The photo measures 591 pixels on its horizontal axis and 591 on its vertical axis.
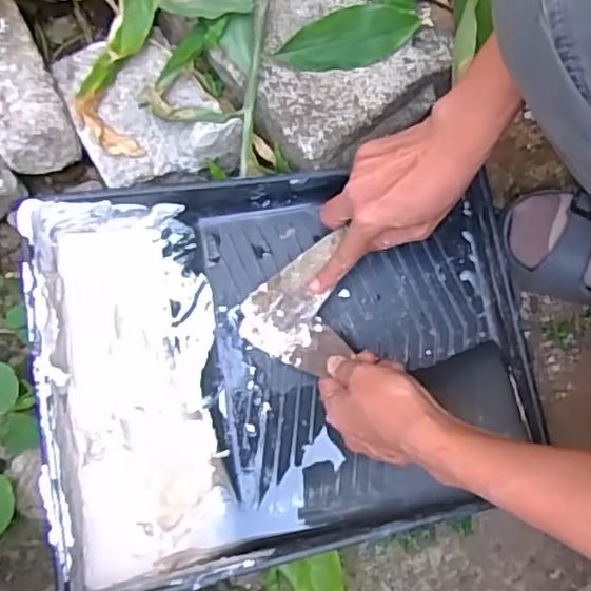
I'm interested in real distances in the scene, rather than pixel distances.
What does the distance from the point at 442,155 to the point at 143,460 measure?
0.314 m

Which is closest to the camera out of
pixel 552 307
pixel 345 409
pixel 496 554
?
pixel 345 409

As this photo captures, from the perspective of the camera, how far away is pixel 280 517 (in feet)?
1.633

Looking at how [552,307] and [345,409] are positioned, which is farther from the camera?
[552,307]

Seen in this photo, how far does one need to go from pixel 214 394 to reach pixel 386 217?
7.64 inches

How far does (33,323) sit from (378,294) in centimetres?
25.2

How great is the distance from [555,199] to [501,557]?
302mm

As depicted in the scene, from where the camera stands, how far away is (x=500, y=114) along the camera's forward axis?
1.335ft

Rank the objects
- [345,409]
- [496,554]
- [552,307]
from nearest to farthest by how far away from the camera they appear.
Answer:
[345,409]
[496,554]
[552,307]

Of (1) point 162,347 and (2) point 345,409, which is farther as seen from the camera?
(1) point 162,347

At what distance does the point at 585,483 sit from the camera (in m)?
0.297

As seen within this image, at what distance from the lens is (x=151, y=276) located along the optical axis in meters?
0.555

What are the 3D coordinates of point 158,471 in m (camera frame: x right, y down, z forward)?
(-0.098, 0.131, 0.513)

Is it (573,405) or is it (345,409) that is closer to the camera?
(345,409)

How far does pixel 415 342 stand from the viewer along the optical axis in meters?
0.530

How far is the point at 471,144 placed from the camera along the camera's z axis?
42.1cm

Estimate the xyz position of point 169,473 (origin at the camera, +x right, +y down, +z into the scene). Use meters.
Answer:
(-0.091, 0.132, 0.513)

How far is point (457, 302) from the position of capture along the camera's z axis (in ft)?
1.764

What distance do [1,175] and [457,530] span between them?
1.549 feet

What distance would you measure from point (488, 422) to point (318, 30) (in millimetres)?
345

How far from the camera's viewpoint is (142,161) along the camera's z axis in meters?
0.560

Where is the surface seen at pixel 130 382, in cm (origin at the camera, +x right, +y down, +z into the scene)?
(-12.4, 6.7, 53.6)

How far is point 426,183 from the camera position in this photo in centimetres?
43.9
